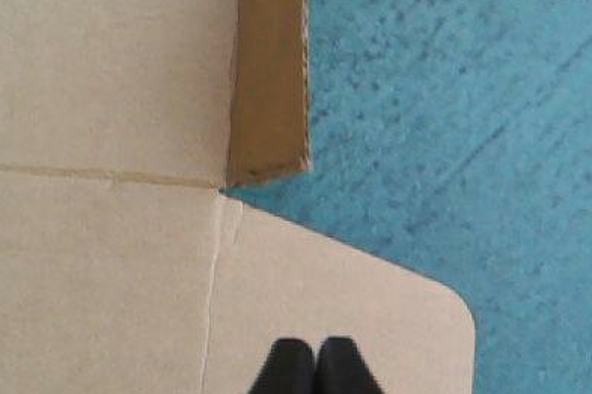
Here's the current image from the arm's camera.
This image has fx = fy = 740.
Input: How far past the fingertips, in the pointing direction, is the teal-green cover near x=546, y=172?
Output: 6.4 in.
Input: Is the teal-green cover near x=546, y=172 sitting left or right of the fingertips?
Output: Right.
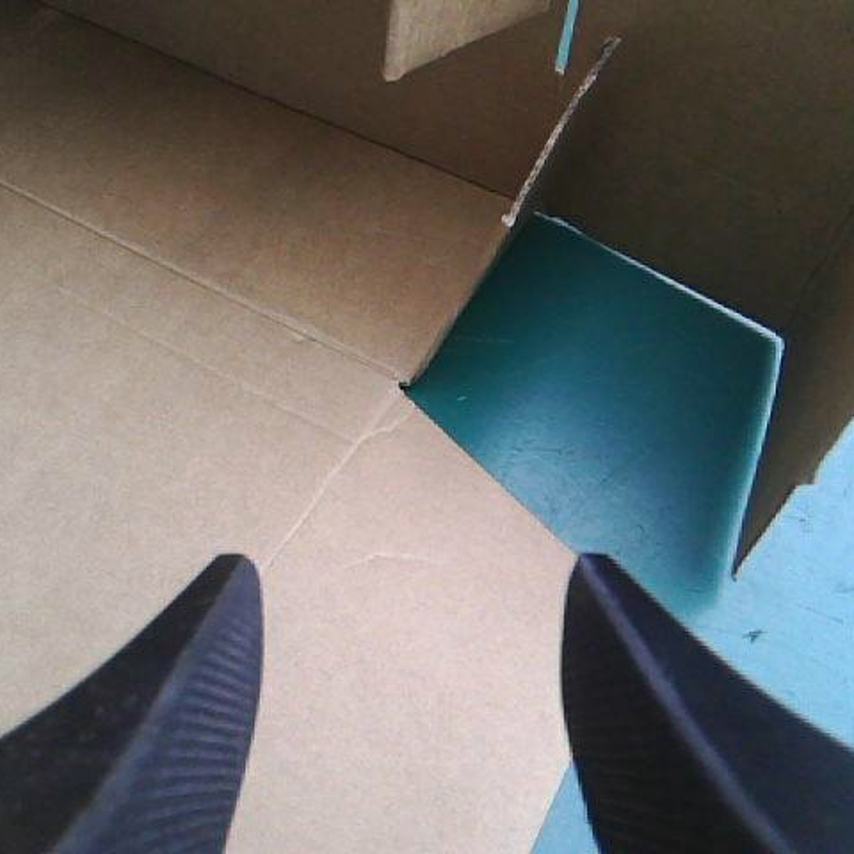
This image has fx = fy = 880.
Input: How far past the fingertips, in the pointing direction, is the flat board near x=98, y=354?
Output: 7.2 in.
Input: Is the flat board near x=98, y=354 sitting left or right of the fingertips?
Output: Left.
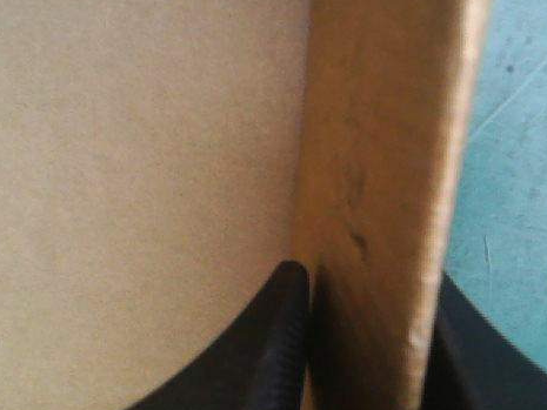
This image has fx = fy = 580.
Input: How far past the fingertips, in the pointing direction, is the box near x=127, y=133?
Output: 2.3 in.
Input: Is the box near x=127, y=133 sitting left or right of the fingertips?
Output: Left.
